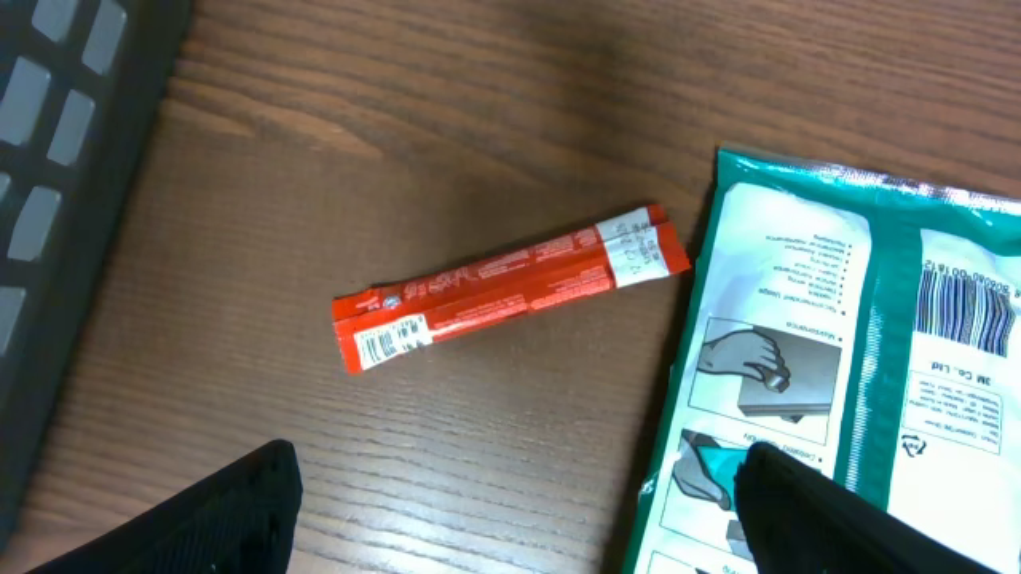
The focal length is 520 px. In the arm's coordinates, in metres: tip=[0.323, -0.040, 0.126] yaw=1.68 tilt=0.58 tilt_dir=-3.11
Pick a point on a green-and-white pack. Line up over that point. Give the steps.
Green-and-white pack: at (849, 356)
Going straight down, the gripper lands at: (495, 400)
Error right in the picture ≈ 0.136 m
Error up in the picture ≈ 0.021 m
Picture right, in the arm's axes = (cos(yaw), sin(yaw)) = (cos(1.68), sin(1.68)) = (-0.109, 0.994)
Picture up, in the arm's axes = (-sin(yaw), cos(yaw)) = (-0.994, -0.109)
Move = error right · picture right + error up · picture up = 0.136 · (-0.109, 0.994) + 0.021 · (-0.994, -0.109) = (-0.036, 0.133) m
Target = tip + move = (0.323, -0.040) + (-0.036, 0.133) = (0.287, 0.093) m
Length of the move = √((-0.036)² + 0.133²) = 0.138 m
Lined up already (within 0.02 m)? 0.138 ≥ 0.02, so no
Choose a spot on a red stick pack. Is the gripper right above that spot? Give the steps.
Red stick pack: at (394, 318)
Going straight down, the gripper lands at: (495, 400)
Error right in the picture ≈ -0.045 m
Error up in the picture ≈ 0.036 m
Picture right, in the arm's axes = (cos(yaw), sin(yaw)) = (cos(1.68), sin(1.68)) = (-0.109, 0.994)
Picture up, in the arm's axes = (-sin(yaw), cos(yaw)) = (-0.994, -0.109)
Move = error right · picture right + error up · picture up = -0.045 · (-0.109, 0.994) + 0.036 · (-0.994, -0.109) = (-0.031, -0.049) m
Target = tip + move = (0.323, -0.040) + (-0.031, -0.049) = (0.292, -0.089) m
Length of the move = √((-0.031)² + (-0.049)²) = 0.058 m
Lined up (within 0.02 m)? 0.058 ≥ 0.02, so no
